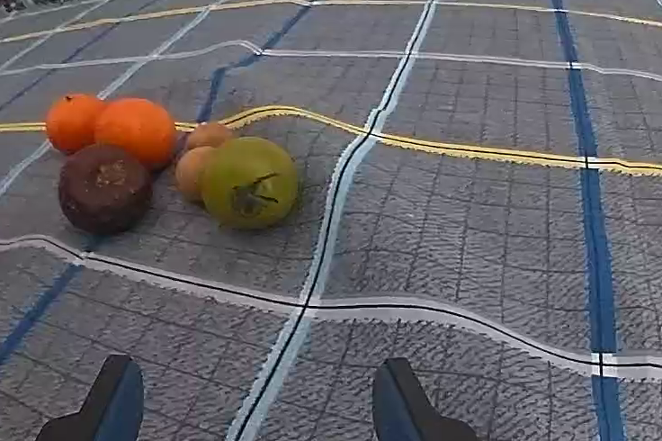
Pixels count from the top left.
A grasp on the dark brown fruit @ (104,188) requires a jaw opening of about 1.7 in.
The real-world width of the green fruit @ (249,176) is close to 1.5 in.
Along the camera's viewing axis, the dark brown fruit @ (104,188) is 9.3 in out.
